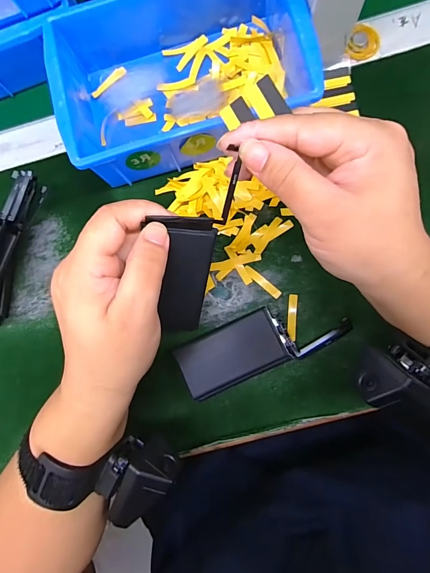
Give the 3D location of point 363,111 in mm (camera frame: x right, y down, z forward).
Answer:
(127, -150, 284)

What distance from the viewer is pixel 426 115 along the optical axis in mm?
289

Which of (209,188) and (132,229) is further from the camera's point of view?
(209,188)

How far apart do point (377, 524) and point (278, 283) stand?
17.9 cm

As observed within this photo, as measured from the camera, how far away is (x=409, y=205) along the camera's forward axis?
15.3 cm

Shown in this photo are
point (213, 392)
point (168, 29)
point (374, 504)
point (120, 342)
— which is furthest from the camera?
point (168, 29)

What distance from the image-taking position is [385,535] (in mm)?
205

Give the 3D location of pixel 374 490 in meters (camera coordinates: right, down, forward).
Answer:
(0.109, 0.140, 0.227)

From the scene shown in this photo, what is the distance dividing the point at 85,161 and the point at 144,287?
0.138 metres

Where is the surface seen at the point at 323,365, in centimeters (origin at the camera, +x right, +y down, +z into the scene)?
(9.0, 6.5, 27.5)

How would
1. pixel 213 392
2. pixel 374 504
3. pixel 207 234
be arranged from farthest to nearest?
pixel 213 392 > pixel 374 504 > pixel 207 234

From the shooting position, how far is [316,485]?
0.250 meters

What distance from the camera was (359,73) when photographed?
29.0cm

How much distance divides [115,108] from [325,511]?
376 mm

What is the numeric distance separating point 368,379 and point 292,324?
8.8 cm

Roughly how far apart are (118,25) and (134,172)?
0.135m

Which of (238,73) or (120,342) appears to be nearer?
(120,342)

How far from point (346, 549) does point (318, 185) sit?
225 mm

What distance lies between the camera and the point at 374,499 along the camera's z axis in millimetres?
222

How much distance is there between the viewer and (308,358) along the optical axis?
0.275 metres

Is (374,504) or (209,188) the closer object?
(374,504)

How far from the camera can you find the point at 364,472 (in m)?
0.242

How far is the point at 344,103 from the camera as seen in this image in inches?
11.38
